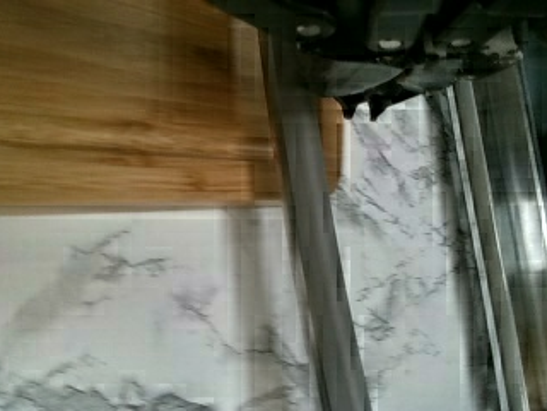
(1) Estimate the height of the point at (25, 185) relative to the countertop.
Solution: 2.0cm.
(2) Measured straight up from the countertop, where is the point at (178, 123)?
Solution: 1.9cm.
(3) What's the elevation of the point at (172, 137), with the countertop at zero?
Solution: 1.9cm.
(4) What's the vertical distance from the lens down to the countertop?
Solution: 15.6cm.
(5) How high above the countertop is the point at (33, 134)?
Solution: 1.9cm.
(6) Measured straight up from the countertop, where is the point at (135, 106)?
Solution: 1.9cm.
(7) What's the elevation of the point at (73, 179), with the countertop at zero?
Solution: 1.9cm.
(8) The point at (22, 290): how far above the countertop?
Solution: 0.0cm.
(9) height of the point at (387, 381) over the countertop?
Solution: 0.0cm.
